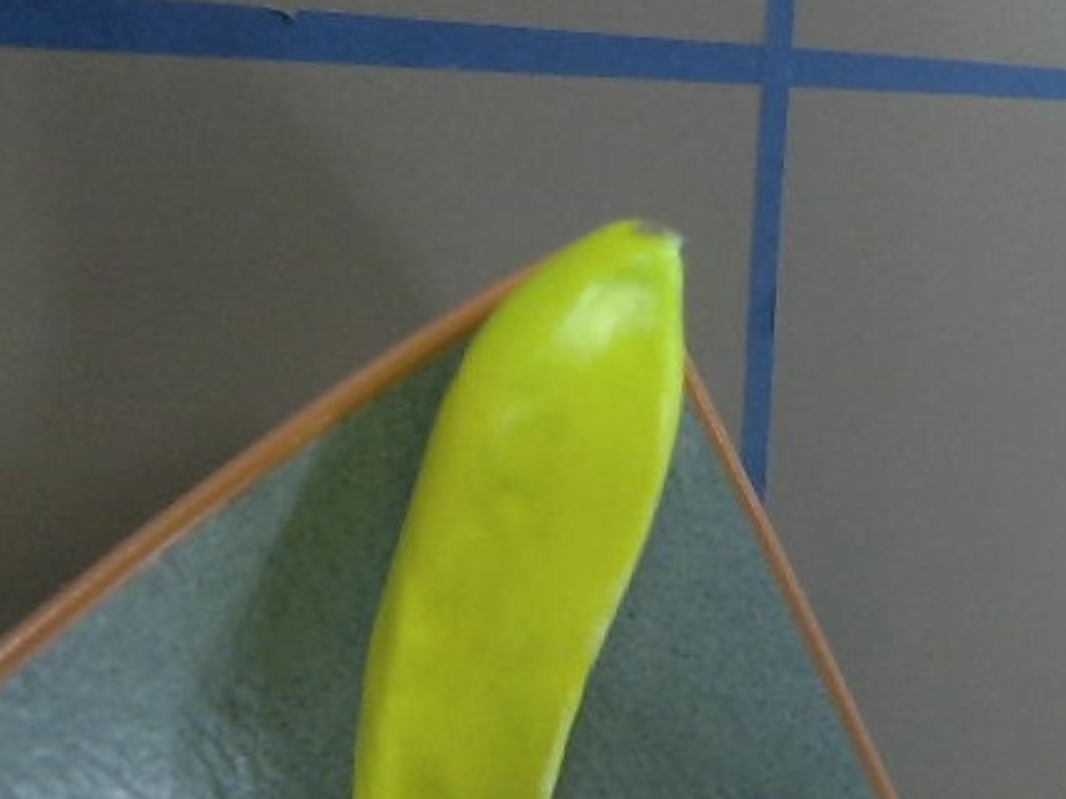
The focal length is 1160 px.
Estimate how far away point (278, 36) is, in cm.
22.5
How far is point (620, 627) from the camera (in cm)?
23.0
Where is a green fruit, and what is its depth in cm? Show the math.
Location: (535, 503)
Edge pixels: (413, 503), (633, 569)
Size in the image = √((633 - 413)² + (569 - 503)²) = 230 px
True size ≈ 3.4 cm
Distance = focal length · true size / size in the image = 1160 · 3.4 / 230 = 17.1 cm
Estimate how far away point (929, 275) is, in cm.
35.2
